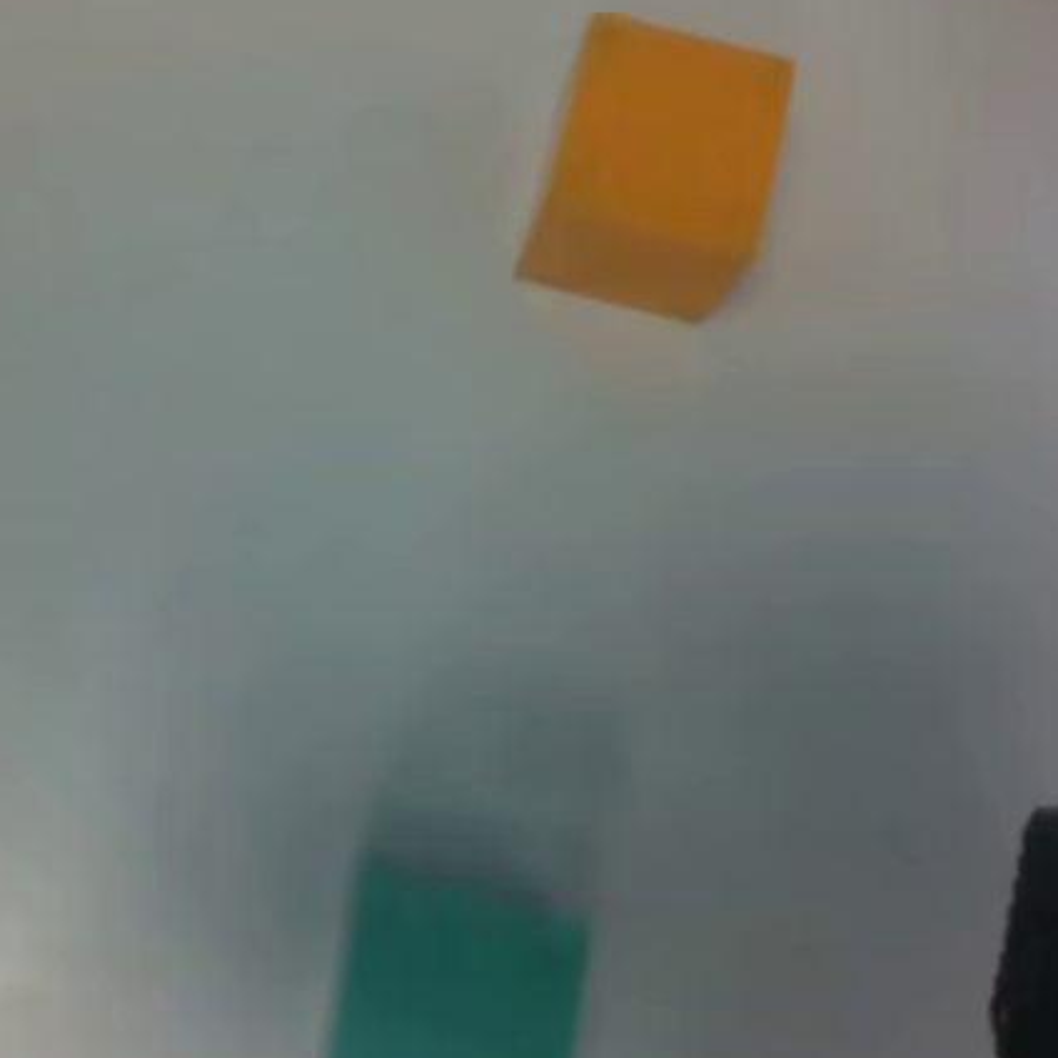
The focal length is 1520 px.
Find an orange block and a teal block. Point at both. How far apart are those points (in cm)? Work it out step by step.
Orange block: at (662, 163), depth ≈ 28.4 cm
Teal block: at (462, 994), depth ≈ 26.0 cm
Gap across the image ≈ 15.3 cm
Depth gap = 28.4 - 26.0 = 2.4 cm
Distance = √(gap across the image² + depth gap²) = √(15.3² + 2.4²) = 15.5 cm
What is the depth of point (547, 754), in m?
0.305
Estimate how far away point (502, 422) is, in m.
0.318
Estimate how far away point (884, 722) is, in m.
0.307
